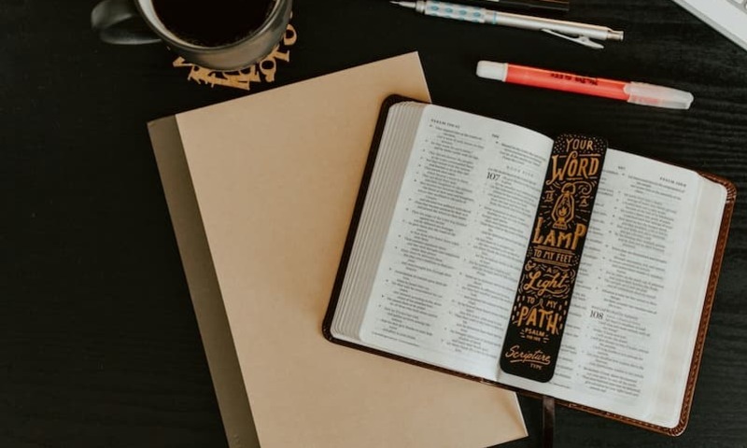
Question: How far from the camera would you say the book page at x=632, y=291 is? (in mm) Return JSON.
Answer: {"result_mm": 634}

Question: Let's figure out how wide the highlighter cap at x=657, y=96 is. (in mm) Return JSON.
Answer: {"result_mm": 13}

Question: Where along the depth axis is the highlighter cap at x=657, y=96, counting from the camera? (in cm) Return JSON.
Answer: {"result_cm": 65.1}

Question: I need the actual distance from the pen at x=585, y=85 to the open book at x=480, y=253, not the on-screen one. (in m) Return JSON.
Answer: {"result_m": 0.126}

